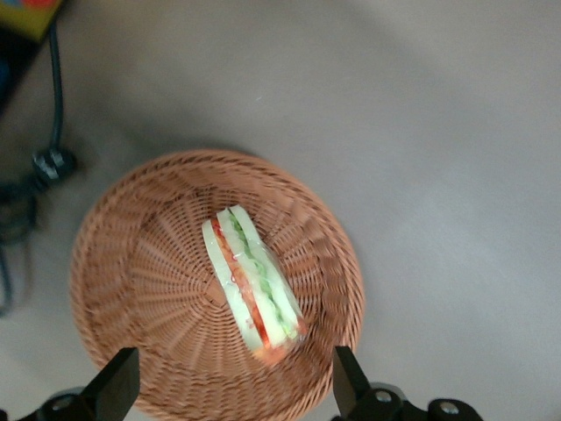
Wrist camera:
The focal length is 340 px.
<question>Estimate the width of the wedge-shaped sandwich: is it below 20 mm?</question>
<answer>no</answer>
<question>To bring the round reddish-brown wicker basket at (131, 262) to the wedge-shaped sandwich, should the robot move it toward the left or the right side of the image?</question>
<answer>right</answer>
